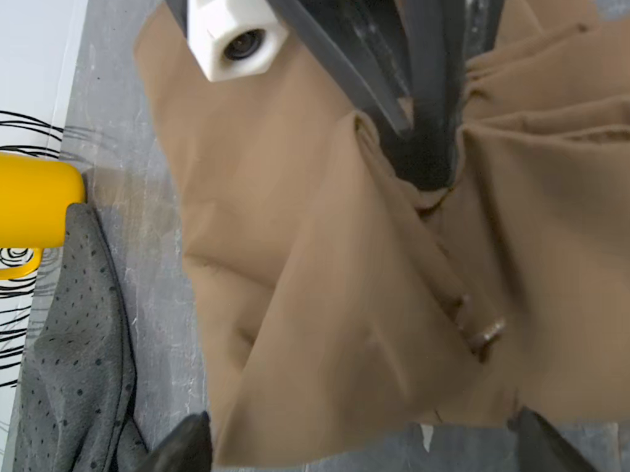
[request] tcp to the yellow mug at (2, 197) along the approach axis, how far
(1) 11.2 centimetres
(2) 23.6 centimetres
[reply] 2
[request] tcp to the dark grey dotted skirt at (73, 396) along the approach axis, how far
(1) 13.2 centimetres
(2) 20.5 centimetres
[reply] 1
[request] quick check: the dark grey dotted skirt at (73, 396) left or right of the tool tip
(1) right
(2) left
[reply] 2
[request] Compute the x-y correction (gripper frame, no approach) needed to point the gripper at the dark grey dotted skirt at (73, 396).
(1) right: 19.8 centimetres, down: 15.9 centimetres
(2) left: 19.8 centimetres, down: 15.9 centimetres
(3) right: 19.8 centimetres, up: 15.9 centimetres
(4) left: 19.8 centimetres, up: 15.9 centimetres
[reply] 2
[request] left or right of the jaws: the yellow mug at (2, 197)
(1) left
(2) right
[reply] 1
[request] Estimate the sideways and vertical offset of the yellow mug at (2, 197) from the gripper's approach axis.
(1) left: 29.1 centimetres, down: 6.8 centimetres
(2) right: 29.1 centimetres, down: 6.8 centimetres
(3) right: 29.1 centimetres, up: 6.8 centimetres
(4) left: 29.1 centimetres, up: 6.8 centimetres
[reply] 1
